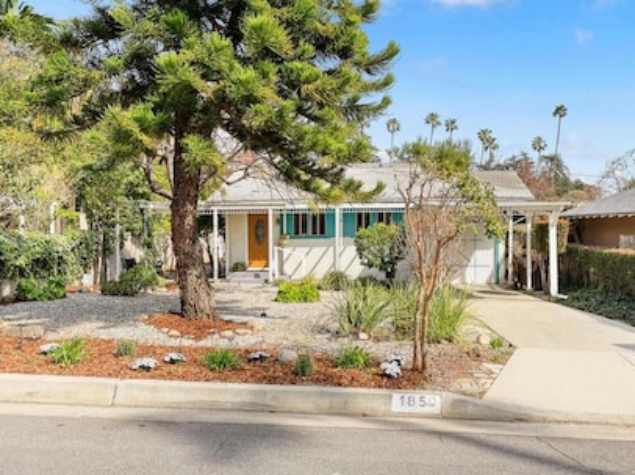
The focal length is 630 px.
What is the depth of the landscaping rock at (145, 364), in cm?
691.4
